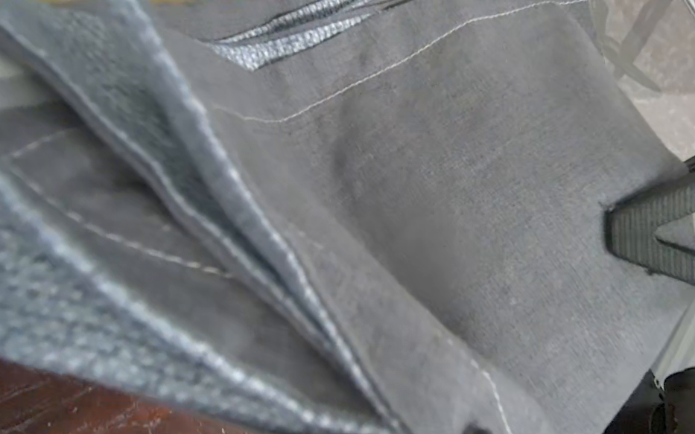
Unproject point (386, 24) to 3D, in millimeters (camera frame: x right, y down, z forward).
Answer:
(15, -64, 174)

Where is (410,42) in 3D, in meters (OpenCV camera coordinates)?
(0.023, -0.058, 0.174)

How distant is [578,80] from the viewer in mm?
182

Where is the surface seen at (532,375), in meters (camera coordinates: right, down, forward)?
(0.056, 0.044, 0.146)

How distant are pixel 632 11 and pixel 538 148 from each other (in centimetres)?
54.7

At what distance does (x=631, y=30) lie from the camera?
1.909 feet

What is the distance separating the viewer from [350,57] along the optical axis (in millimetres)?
169

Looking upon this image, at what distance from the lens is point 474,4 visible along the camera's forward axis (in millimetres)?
182

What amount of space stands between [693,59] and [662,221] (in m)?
0.53

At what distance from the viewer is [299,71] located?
16.4 centimetres

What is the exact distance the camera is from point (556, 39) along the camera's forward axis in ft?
0.60

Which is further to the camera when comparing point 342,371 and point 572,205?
point 572,205

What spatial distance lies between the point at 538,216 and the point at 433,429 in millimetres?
104

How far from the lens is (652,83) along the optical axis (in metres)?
0.59

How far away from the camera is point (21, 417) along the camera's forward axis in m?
0.31

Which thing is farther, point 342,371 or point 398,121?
point 398,121

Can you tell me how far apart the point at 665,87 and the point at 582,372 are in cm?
57.8

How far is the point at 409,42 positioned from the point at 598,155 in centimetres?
8.2

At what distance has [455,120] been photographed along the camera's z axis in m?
0.17

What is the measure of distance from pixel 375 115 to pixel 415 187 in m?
0.03
